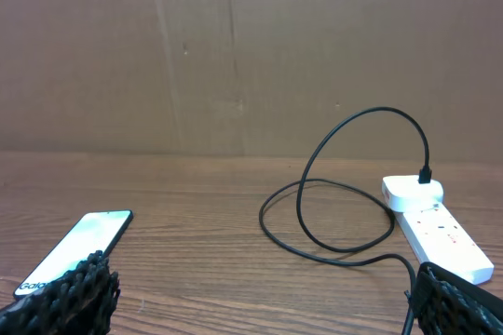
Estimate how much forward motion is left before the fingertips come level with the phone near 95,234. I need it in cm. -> Still 26.3cm.
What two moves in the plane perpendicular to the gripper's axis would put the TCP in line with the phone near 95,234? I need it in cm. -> Move 24.1cm to the left and 18.5cm down.
